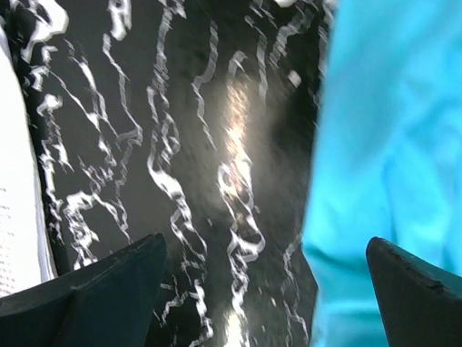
the t-shirt at (433, 143) left-right offset from the jaws: Right 10cm
forward gap from the fingertips along the tool axis to the t-shirt at (433, 143): 8cm
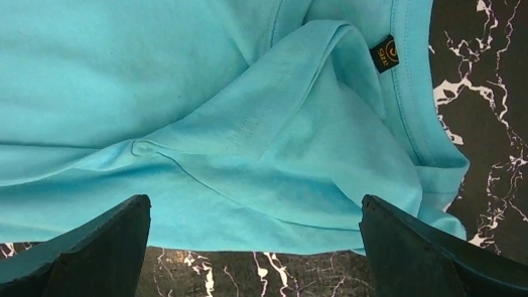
the shirt at (183, 39) left-right offset from the jaws: Left 4cm
forward gap from the fingertips along the tool axis to the shirt at (183, 39): 12cm
